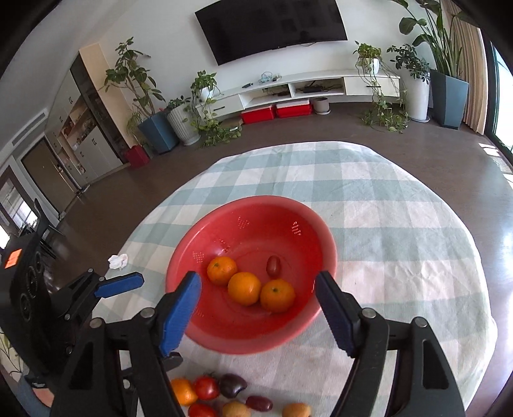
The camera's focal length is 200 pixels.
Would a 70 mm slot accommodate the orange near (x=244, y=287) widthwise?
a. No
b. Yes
b. Yes

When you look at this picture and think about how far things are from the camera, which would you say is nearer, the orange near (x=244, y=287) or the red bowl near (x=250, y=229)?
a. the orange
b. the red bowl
a. the orange

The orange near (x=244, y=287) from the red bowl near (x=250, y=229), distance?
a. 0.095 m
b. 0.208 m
a. 0.095 m

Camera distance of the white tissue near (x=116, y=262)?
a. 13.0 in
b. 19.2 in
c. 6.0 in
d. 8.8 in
a. 13.0 in

